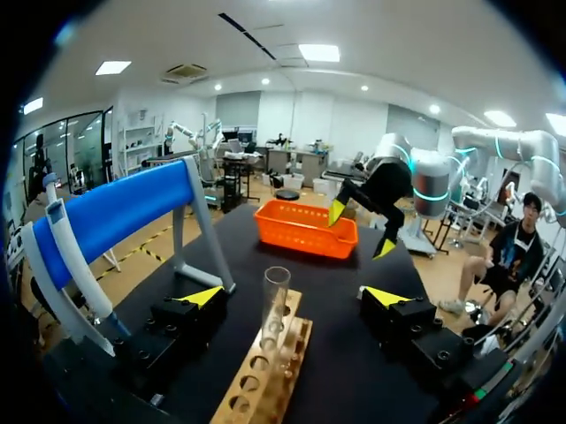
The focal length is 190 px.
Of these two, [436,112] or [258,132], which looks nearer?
[436,112]

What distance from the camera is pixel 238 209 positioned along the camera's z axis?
0.746m

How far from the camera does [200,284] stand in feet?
1.211

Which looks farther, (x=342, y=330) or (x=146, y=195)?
(x=342, y=330)

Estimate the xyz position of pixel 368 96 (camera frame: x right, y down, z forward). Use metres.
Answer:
(1.970, -3.253, 3.815)

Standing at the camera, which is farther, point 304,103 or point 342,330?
point 304,103

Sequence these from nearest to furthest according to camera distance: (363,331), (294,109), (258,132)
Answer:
(363,331)
(294,109)
(258,132)

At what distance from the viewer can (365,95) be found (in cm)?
379.8

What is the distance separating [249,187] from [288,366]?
144.63 inches

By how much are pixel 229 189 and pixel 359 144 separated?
12.072 ft

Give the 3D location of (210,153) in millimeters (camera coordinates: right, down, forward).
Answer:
(-1291, -1079, 2637)

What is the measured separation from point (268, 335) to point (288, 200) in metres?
2.002

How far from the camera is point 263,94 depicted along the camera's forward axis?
4.589m

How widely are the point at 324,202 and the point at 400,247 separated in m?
2.575

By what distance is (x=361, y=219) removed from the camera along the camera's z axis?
2645 mm

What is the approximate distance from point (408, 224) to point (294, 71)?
3501 mm

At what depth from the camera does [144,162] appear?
244.6cm

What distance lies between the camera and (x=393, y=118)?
4066 millimetres

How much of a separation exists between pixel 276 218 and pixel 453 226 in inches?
166.55

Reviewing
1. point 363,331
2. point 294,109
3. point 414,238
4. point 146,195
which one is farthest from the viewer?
point 294,109

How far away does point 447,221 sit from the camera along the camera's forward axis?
3.222m

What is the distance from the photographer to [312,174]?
383.2 cm

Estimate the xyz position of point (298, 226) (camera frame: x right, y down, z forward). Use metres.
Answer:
(0.015, 0.014, 0.488)
